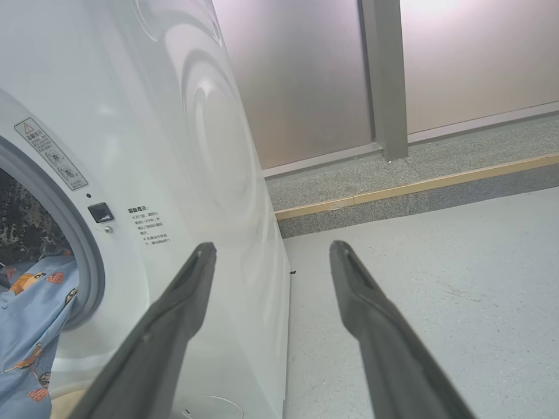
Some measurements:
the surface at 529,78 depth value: 104.8 cm.
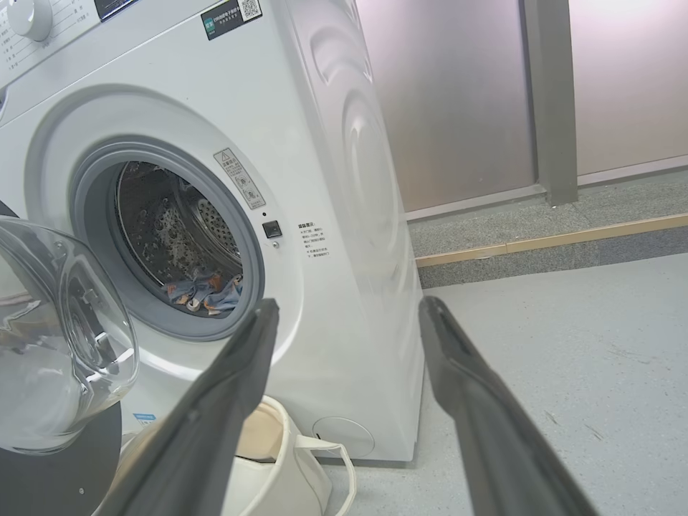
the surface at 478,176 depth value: 127.6 cm.
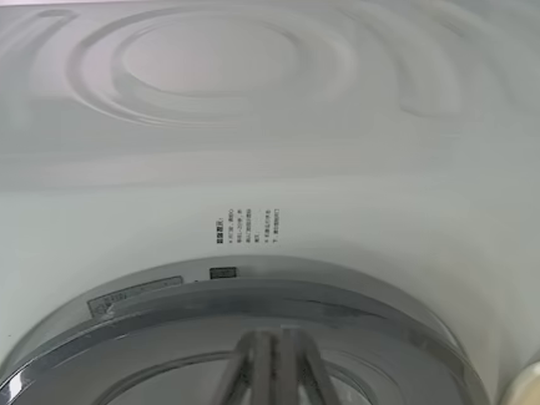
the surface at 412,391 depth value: 47.5 cm.
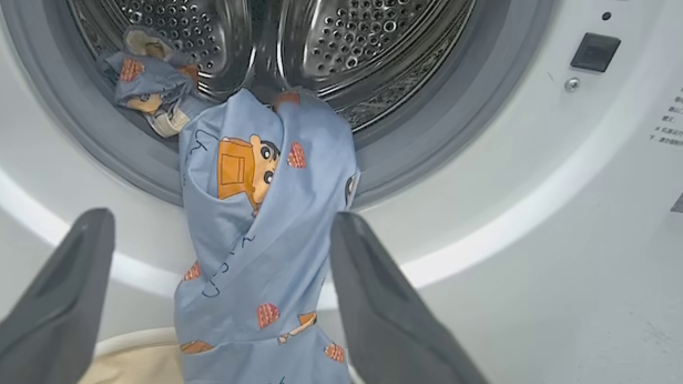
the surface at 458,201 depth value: 42.1 cm.
